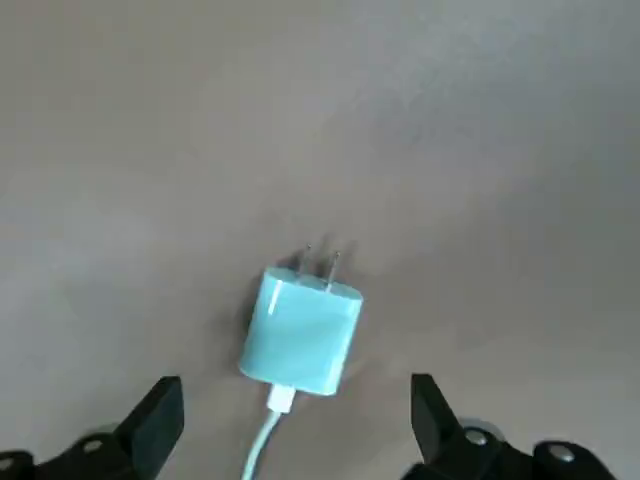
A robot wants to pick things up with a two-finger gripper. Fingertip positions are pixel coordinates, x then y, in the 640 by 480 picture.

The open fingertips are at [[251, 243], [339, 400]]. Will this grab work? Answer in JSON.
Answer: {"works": true}

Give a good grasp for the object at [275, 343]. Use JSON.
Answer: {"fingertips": [[231, 301], [368, 338]]}

